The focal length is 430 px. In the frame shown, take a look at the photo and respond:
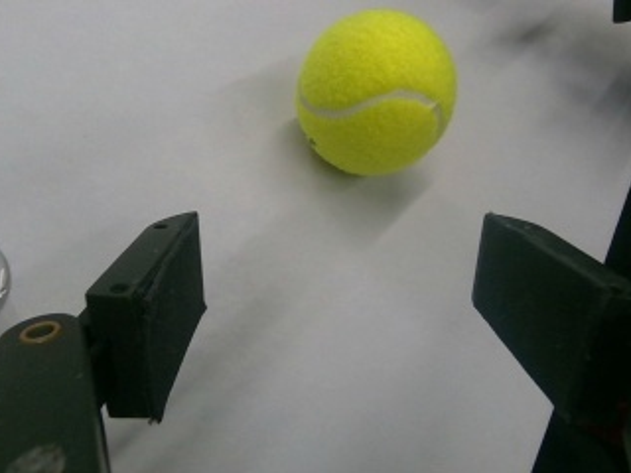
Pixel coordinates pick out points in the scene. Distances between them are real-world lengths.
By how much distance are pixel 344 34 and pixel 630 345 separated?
0.133 m

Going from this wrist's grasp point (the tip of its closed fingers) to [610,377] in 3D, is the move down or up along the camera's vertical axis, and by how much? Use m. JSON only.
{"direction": "down", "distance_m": 0.017}

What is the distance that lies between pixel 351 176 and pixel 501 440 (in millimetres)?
123

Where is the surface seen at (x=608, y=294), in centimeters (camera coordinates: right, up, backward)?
(4.7, -0.9, -7.0)

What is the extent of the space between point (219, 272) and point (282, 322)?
0.096ft

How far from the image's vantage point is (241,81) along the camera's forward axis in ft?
0.679

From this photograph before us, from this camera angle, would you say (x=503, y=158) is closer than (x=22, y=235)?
No

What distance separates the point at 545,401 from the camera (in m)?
0.179

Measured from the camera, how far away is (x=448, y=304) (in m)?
0.185

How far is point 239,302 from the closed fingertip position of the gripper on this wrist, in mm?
53

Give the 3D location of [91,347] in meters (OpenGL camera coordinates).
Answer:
(-0.036, -0.018, -0.067)

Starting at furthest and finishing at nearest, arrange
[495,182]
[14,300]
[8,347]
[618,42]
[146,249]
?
[618,42]
[495,182]
[14,300]
[146,249]
[8,347]

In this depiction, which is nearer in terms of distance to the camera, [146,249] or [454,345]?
[146,249]

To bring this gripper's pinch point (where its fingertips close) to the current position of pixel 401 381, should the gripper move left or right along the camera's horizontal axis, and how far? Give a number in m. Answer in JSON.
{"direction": "right", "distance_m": 0.027}

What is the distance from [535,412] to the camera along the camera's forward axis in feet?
0.571

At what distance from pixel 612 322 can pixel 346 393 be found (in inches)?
3.80

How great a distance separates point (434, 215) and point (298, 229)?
2.84 inches

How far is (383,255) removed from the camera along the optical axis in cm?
18.6

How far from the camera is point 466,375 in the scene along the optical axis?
171 millimetres

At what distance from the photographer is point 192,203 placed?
16.5 cm

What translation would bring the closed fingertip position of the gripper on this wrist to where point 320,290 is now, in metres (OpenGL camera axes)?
(-0.003, -0.015, -0.053)

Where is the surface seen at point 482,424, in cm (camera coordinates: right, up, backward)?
(6.2, -7.1, -16.3)

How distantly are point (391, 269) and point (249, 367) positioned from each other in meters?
0.074

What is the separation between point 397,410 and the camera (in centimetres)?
15.4

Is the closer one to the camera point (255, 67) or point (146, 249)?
point (146, 249)

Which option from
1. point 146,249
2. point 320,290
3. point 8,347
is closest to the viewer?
point 8,347

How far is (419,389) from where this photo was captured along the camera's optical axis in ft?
0.528
